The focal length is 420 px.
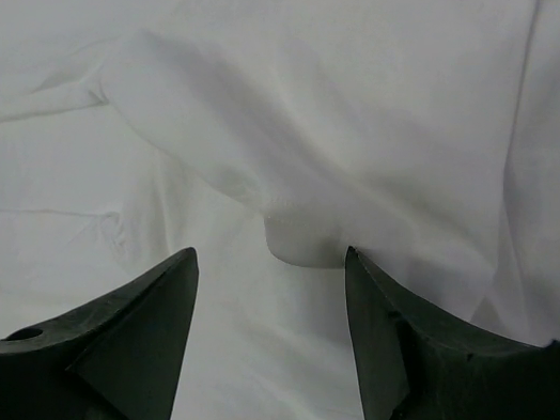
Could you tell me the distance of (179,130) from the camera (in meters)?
0.188

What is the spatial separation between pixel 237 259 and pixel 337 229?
0.162 feet

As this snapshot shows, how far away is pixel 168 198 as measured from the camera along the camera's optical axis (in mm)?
207

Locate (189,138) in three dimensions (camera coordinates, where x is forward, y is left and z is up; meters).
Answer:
(0.184, 0.040, 0.031)

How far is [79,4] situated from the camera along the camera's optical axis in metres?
0.239

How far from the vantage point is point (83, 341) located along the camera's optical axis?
0.072 m

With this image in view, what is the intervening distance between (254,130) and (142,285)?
9.0 centimetres

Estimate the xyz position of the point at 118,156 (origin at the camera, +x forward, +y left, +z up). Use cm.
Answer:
(23.0, 8.9, 2.9)

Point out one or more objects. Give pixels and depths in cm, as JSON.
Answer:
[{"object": "white t-shirt", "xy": [302, 237], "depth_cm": 17.2}]

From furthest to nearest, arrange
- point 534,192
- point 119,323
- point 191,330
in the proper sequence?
point 191,330, point 534,192, point 119,323

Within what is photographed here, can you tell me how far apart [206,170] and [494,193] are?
0.367ft

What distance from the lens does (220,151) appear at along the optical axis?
0.178 meters

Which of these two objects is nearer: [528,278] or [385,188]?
[528,278]

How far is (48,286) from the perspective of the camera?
10.64 inches

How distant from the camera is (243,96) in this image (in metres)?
0.179

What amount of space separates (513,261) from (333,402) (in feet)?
0.289

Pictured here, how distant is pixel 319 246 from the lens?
169 millimetres

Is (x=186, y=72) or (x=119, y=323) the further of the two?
(x=186, y=72)
